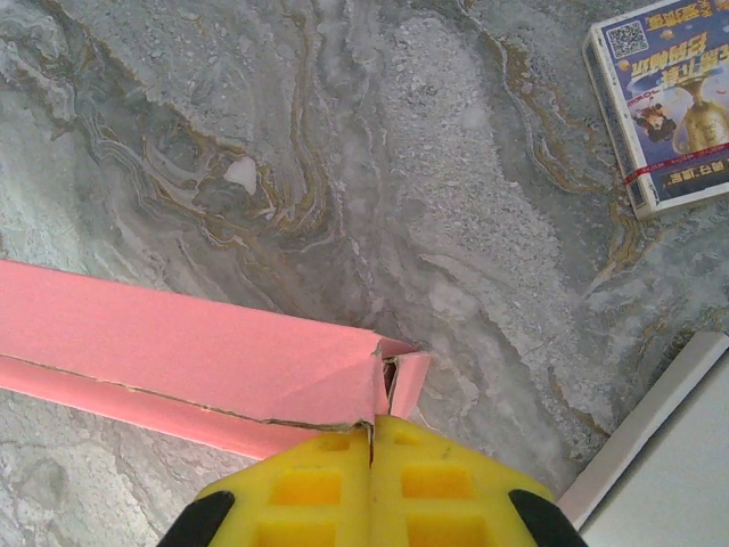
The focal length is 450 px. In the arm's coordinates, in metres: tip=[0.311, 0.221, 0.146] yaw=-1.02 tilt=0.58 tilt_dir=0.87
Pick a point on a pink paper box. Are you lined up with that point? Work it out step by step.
Pink paper box: pixel (236, 378)
Going straight down, the gripper lands at: (420, 376)
Gap right in the image ≈ -0.025 m
Gap up in the image ≈ 0.014 m
Image right, in the arm's axes = (cos(yaw), sin(yaw)) = (cos(-1.02), sin(-1.02)) = (0.523, -0.852)
Image up, in the arm's axes = (-sin(yaw), cos(yaw)) = (0.852, 0.523)
Move = gap right · image right + gap up · image up = -0.025 · (0.523, -0.852) + 0.014 · (0.852, 0.523) = (-0.001, 0.029) m
Goal = tip + move = (0.311, 0.221) + (-0.001, 0.029) = (0.310, 0.250) m
Distance to move = √((-0.001)² + 0.029²) = 0.029 m
Lined up (within 0.02 m)? 0.029 ≥ 0.02, so no
